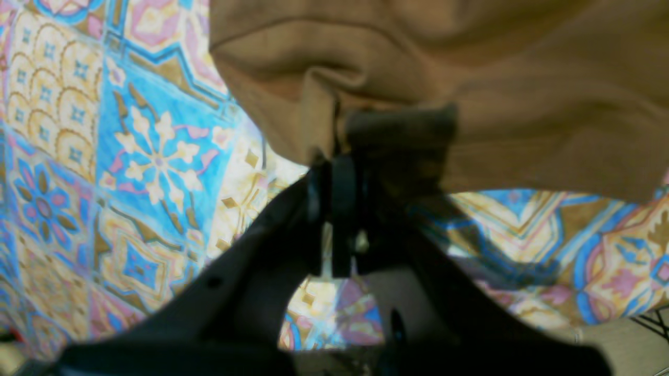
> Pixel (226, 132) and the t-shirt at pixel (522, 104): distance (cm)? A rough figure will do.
15
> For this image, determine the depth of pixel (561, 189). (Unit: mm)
124
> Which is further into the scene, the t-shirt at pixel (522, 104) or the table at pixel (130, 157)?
table
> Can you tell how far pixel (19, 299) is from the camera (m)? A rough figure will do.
0.27
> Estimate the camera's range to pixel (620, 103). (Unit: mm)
107
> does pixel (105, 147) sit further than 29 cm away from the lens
No
